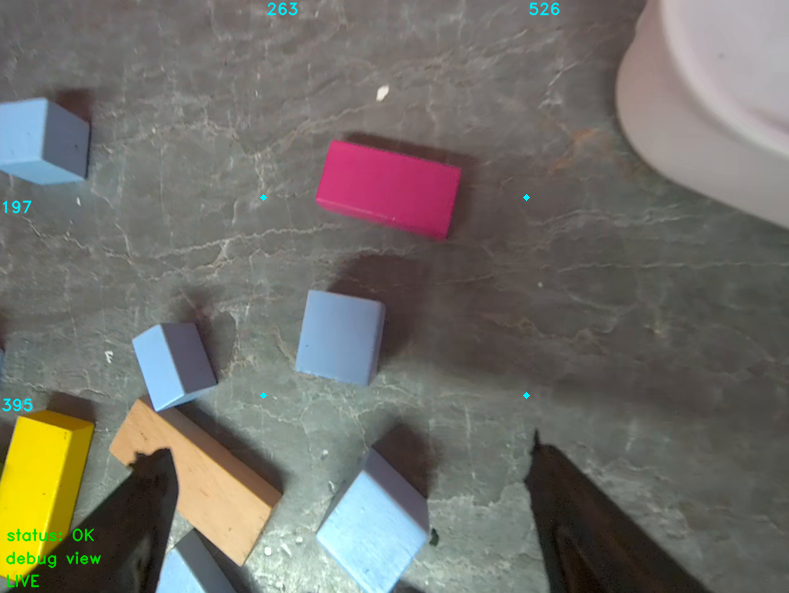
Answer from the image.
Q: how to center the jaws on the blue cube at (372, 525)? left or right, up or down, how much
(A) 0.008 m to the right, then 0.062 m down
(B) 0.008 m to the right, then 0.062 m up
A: A
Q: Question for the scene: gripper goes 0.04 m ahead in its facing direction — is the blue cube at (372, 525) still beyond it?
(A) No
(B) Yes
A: A
